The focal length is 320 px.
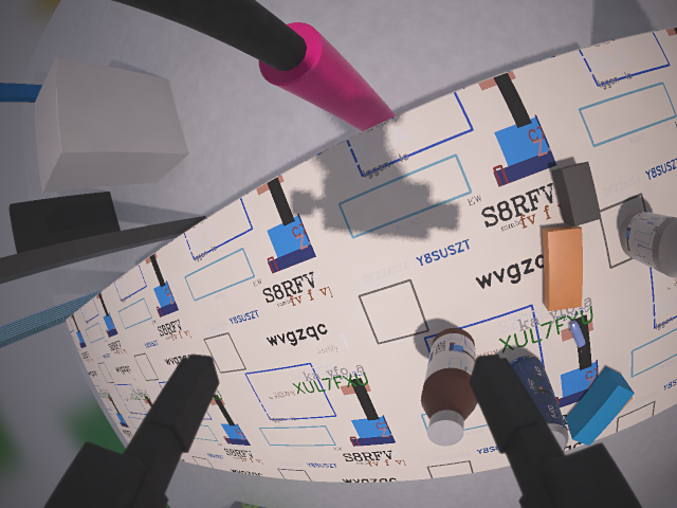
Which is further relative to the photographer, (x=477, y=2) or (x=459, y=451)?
(x=477, y=2)

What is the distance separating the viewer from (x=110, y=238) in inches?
38.85

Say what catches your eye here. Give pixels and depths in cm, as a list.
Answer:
- block [563, 267]: 27.0 cm
- bottle [449, 385]: 24.5 cm
- plug [578, 336]: 28.4 cm

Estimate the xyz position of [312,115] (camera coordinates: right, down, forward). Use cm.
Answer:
(-10.6, -56.7, 120.9)

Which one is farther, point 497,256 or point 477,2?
point 477,2

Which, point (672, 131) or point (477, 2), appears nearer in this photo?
point (672, 131)

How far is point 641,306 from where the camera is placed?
253 mm

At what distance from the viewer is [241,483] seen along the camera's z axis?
200.2 centimetres

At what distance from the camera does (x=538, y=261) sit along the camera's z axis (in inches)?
11.73

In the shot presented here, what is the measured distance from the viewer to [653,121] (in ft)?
0.683

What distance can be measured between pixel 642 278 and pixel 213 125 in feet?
5.400

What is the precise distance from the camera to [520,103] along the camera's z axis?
0.270 meters

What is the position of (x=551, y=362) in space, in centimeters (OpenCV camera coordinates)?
(26.1, 13.3, 30.9)

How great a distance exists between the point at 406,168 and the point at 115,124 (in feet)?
4.550

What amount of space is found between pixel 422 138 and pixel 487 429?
1.264 ft

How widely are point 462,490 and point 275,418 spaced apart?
5.095 ft

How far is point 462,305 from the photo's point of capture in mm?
339

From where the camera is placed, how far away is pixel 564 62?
0.239 m
